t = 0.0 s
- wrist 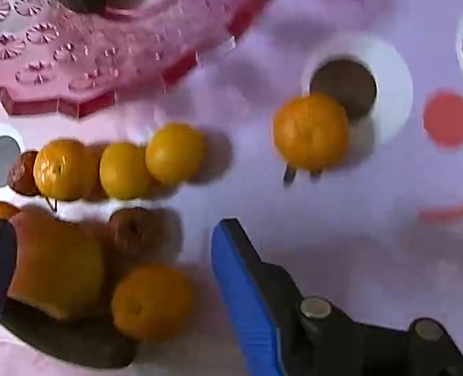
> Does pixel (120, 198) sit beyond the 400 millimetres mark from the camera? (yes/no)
No
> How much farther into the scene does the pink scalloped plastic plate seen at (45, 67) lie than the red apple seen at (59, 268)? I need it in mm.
33
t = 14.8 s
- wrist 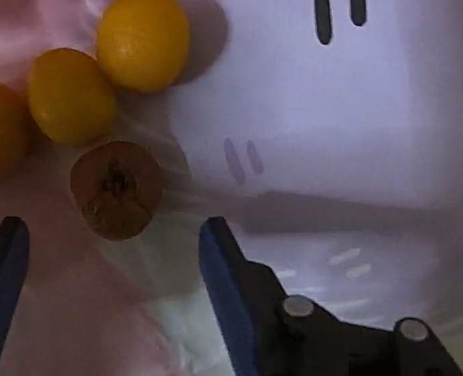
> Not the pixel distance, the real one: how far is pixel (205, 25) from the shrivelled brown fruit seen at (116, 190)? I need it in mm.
69
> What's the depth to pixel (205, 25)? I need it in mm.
143
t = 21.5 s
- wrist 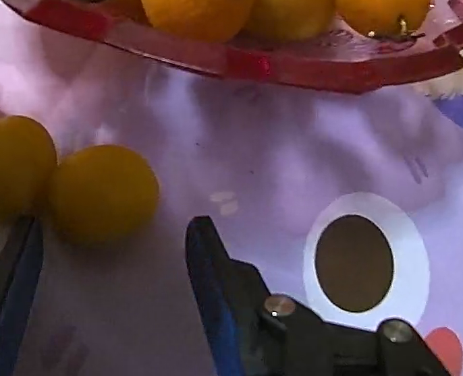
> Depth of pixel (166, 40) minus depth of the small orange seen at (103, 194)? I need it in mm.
-25
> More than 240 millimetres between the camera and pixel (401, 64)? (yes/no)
No
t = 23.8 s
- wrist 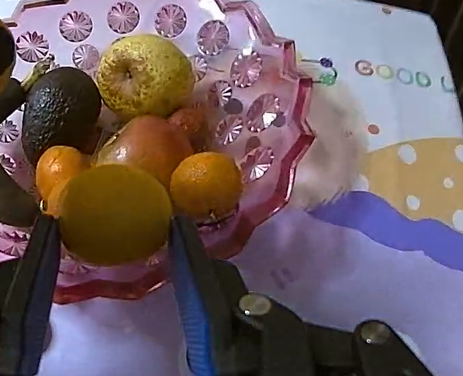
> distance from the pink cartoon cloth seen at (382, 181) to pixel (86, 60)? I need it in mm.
269
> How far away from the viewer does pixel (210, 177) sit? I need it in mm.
220
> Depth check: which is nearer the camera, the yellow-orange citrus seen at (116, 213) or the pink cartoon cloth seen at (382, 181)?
yellow-orange citrus
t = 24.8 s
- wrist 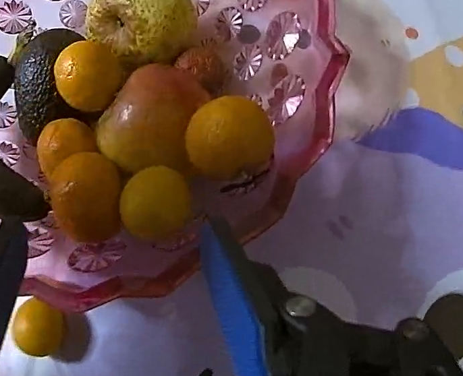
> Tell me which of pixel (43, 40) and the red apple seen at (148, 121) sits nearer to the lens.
red apple seen at (148, 121)
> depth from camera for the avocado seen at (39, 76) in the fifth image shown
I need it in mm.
226
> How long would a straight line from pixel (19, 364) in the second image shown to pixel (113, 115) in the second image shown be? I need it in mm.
128
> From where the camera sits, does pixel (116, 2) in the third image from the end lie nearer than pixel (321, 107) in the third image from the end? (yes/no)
Yes
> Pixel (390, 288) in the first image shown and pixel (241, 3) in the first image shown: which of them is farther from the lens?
pixel (390, 288) in the first image shown
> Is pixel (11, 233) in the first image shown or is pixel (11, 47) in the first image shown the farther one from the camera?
pixel (11, 47) in the first image shown
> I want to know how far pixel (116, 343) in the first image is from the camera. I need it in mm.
209
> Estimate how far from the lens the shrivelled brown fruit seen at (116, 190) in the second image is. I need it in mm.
127
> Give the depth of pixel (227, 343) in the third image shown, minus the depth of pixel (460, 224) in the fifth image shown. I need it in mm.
-140
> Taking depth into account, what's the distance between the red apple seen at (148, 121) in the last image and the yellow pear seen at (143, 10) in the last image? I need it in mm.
74
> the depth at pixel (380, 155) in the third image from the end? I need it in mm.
191
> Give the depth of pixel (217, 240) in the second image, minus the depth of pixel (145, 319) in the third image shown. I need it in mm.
-23
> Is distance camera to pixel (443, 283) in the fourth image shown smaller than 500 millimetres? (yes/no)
Yes
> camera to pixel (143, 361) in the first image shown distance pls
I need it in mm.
239
